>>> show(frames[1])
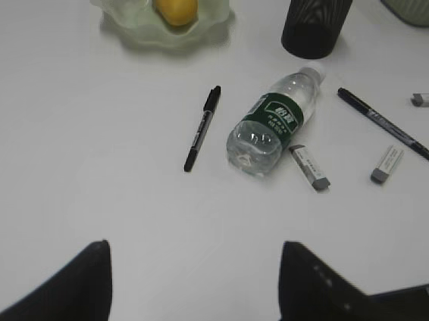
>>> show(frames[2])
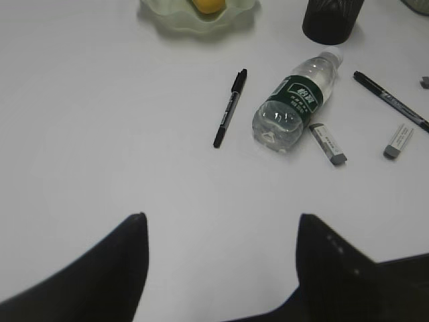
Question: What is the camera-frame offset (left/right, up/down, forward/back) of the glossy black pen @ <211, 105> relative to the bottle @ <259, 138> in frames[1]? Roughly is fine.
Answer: Left by 5 centimetres / up by 5 centimetres / forward by 8 centimetres.

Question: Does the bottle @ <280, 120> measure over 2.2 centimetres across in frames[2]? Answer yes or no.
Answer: Yes.

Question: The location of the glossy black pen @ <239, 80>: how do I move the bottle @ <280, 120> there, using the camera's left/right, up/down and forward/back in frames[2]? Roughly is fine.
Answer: Left by 4 centimetres / up by 6 centimetres / forward by 9 centimetres.

